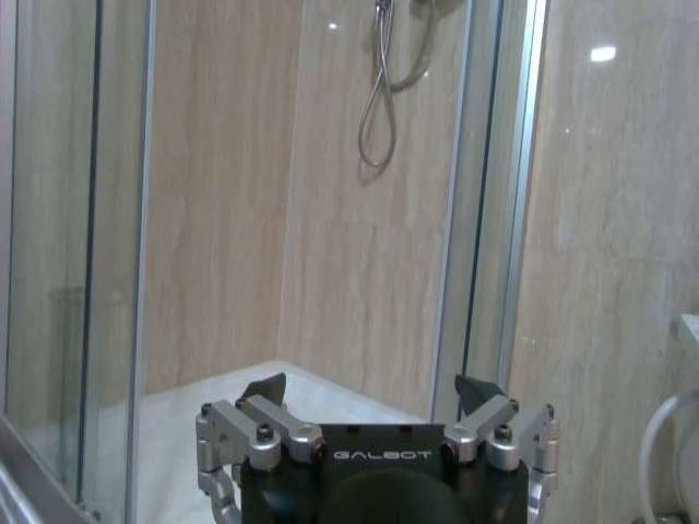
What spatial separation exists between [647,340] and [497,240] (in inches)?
14.93

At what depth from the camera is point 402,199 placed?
1.150m

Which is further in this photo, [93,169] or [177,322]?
[177,322]

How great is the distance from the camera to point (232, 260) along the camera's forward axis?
3.992 ft

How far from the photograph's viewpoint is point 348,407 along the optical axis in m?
1.179

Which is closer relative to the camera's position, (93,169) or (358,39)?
(93,169)

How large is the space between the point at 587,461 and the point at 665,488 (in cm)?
14.9

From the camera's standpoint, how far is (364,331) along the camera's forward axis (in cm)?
120.8

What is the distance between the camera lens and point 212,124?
3.633 feet

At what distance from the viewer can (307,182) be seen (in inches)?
52.69

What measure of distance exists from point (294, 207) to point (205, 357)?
0.513 metres

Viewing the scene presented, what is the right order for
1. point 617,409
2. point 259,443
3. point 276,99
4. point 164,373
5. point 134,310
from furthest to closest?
point 276,99, point 164,373, point 617,409, point 134,310, point 259,443

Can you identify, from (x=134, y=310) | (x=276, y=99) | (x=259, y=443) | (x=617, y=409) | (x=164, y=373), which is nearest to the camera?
(x=259, y=443)

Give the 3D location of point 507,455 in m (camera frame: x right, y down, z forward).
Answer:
(0.054, 0.051, 0.132)

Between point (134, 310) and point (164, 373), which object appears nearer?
point (134, 310)

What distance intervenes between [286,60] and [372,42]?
1.105 feet

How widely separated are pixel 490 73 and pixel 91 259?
72.0 cm

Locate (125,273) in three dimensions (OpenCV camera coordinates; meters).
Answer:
(-0.361, 0.003, 0.540)

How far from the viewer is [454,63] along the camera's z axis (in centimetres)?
101.8

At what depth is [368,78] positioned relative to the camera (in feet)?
4.015

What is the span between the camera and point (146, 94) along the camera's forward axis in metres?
0.525

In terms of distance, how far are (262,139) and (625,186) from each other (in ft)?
3.570

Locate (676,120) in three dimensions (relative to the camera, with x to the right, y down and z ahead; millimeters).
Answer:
(722, -257, 820)
